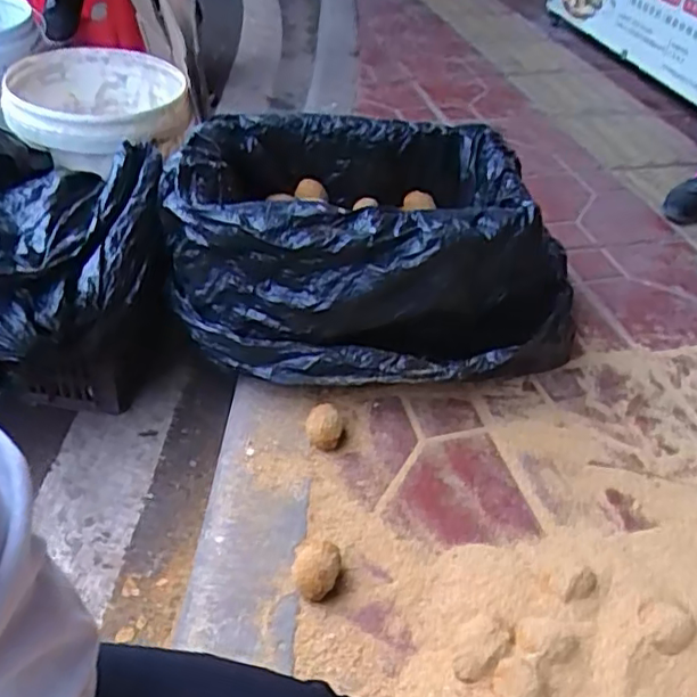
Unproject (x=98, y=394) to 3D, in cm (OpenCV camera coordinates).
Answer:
(-38.7, 7.1, 104.7)

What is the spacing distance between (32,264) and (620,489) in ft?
2.71

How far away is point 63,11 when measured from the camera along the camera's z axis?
6.217 ft

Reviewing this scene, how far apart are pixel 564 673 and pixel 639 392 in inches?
20.46

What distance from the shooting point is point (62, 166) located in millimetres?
1070

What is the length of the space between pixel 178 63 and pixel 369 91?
915 millimetres

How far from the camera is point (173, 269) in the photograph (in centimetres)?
96.6

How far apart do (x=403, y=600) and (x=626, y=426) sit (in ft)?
1.51

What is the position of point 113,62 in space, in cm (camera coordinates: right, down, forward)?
(-44.2, -53.9, 127.1)

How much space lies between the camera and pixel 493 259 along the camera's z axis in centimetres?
91.7

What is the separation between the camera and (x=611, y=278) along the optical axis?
1.37 meters

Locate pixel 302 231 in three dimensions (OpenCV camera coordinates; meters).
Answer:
(-0.058, -0.148, 0.856)

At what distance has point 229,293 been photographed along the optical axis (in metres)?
0.93

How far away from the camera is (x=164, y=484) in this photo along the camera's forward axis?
982 millimetres

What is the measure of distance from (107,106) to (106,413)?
2.076ft

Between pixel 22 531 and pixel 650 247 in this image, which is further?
pixel 650 247

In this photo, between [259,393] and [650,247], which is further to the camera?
[650,247]

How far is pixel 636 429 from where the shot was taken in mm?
1002

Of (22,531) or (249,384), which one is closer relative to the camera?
(22,531)

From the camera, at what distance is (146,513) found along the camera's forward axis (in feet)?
3.08

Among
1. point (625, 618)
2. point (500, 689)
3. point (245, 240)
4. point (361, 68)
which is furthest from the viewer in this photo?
point (361, 68)

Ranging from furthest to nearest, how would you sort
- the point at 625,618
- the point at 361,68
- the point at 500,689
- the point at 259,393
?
the point at 361,68, the point at 259,393, the point at 625,618, the point at 500,689

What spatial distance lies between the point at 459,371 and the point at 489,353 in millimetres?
49
